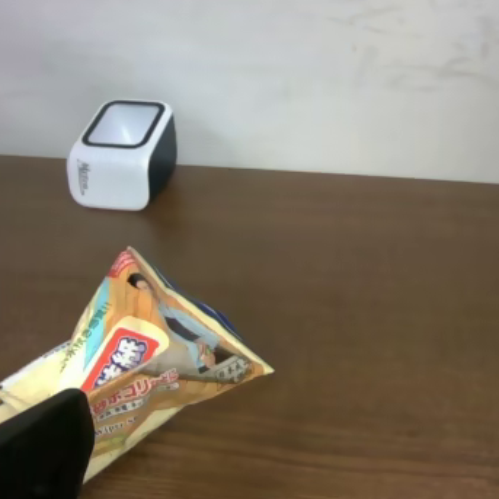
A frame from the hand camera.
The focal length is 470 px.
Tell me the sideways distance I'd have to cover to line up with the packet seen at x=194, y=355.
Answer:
Left by 64 millimeters
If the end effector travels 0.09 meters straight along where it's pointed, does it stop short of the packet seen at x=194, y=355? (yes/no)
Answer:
Yes
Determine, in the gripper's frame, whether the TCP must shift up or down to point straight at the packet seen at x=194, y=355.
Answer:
Down
